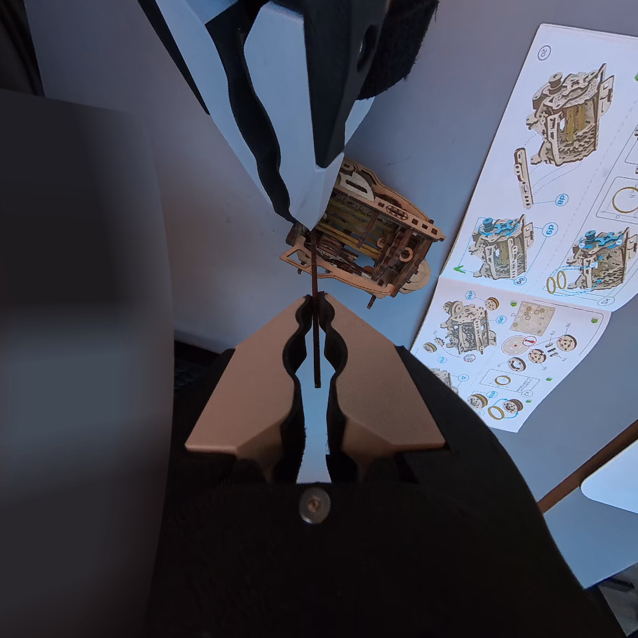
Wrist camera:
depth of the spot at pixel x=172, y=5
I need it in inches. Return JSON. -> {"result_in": 3.3}
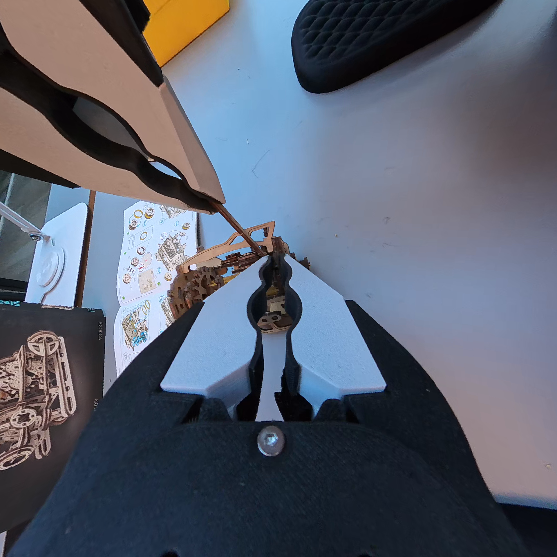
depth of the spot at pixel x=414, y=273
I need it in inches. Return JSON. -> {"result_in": 6.7}
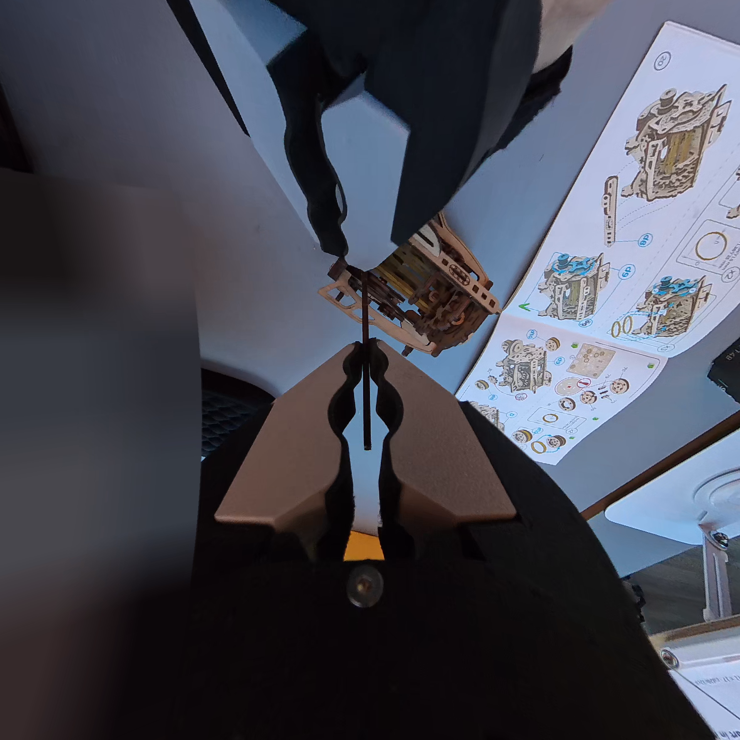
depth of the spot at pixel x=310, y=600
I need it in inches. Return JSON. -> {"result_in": 1.9}
